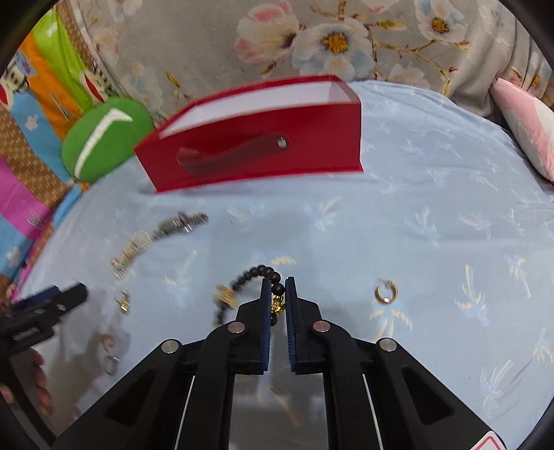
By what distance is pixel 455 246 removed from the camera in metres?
0.152

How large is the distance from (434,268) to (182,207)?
0.296 metres

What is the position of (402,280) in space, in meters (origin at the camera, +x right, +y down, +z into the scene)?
(0.099, 0.038, 0.147)

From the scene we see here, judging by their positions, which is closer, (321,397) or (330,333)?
(330,333)

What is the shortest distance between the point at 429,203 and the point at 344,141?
4.81 inches

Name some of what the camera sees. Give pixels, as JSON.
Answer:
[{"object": "black bead bracelet", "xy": [248, 275]}]

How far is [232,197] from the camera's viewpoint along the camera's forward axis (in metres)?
0.261

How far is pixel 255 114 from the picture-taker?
0.214 meters

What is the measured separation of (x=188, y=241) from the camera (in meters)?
0.222

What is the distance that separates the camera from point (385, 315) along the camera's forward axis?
0.132 meters

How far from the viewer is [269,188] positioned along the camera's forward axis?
10.22 inches

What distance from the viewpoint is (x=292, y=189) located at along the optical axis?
0.816 ft

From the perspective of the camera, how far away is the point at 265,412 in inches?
4.01

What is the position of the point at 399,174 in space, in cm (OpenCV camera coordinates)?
(15.5, -7.5, 23.8)

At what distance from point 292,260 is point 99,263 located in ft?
0.914

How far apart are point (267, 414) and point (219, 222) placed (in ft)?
0.636

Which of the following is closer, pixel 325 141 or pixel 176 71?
pixel 325 141

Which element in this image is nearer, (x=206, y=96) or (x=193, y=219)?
(x=193, y=219)
